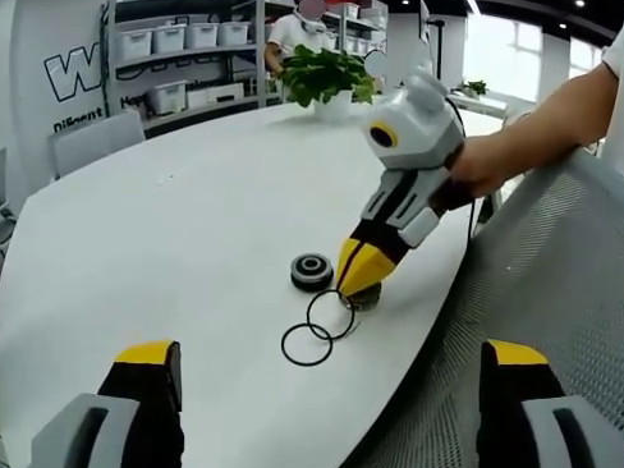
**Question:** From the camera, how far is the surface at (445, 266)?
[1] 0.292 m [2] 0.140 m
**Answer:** [1] 0.292 m

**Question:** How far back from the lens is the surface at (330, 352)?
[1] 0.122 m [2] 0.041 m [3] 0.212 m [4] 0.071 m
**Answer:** [3] 0.212 m

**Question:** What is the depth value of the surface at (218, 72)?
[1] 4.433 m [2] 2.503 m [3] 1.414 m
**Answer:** [2] 2.503 m

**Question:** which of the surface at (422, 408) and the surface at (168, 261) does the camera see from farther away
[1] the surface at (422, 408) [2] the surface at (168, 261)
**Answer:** [2] the surface at (168, 261)

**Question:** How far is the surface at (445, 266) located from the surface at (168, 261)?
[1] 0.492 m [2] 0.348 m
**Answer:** [2] 0.348 m

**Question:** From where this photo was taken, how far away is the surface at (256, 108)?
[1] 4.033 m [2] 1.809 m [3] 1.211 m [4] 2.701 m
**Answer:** [4] 2.701 m

